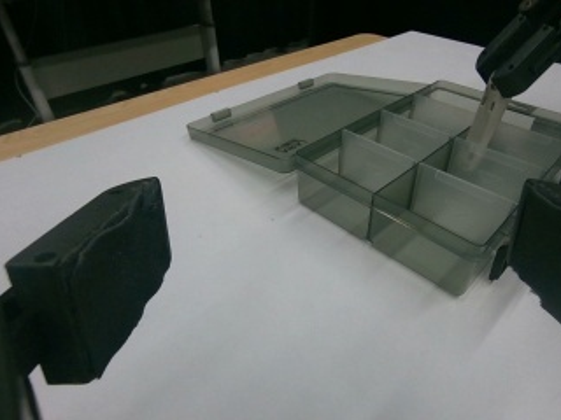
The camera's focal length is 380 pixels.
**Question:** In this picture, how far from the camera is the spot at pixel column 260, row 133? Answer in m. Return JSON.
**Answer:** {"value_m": 0.355}

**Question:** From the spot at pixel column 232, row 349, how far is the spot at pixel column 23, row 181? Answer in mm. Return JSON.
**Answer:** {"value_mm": 232}

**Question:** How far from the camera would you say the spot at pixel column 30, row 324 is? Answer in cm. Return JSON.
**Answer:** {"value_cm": 6.7}

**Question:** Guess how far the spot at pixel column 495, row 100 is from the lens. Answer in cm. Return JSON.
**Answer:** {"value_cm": 24.9}

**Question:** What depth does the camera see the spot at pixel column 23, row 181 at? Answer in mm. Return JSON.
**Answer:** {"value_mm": 310}

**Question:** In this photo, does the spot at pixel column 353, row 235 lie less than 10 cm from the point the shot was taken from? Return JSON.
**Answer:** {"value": false}

